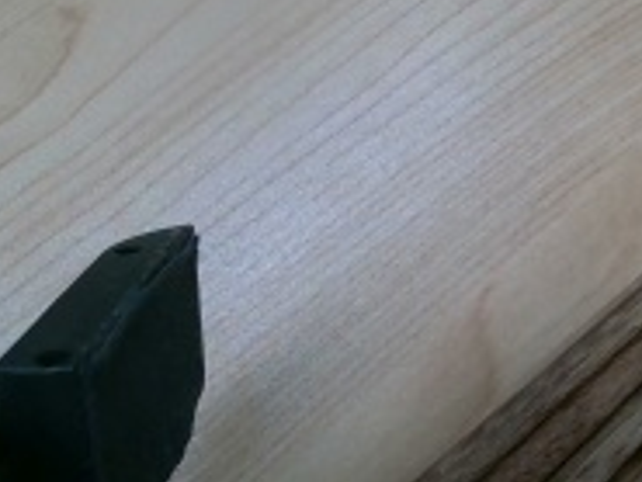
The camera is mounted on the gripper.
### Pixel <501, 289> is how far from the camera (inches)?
around 5.1in

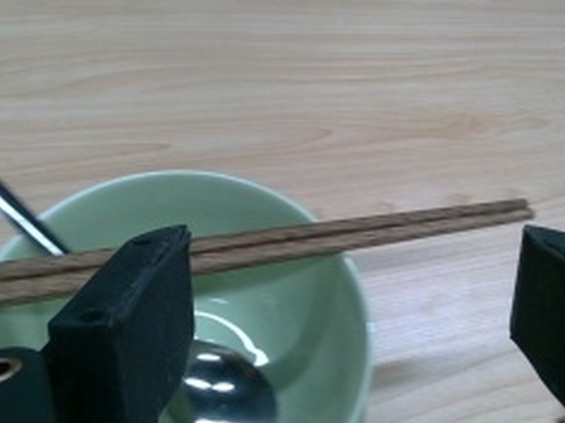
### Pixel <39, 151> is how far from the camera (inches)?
around 11.1in

